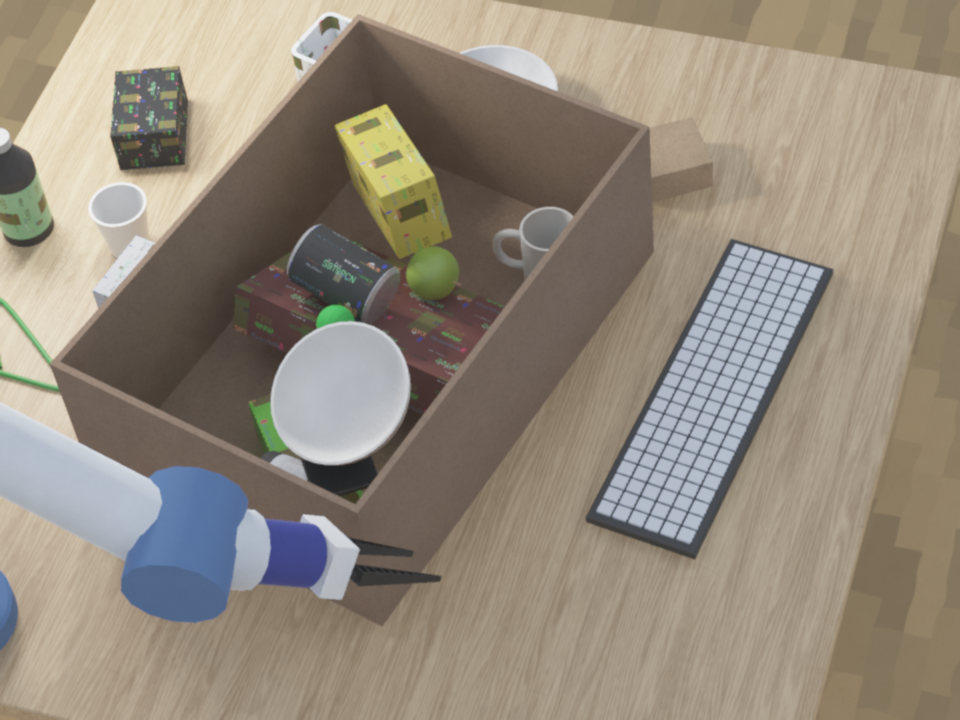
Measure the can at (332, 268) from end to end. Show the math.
Actual span ≈ 12.4 cm
Opposite edges: (295, 246), (390, 302)
Span in the image = √((390 − 295)² + (302 − 246)²) = 110 px
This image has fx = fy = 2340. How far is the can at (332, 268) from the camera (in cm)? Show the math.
Depth = focal length × actual span / span in the image = 2340 × 12.4 / 110 = 263.8 cm
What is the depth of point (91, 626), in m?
2.569
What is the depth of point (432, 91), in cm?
282.5
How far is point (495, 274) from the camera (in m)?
2.824
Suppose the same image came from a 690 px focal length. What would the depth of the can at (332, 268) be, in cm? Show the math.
Depth = focal length × actual span / span in the image = 690 × 12.4 / 110 = 77.8 cm
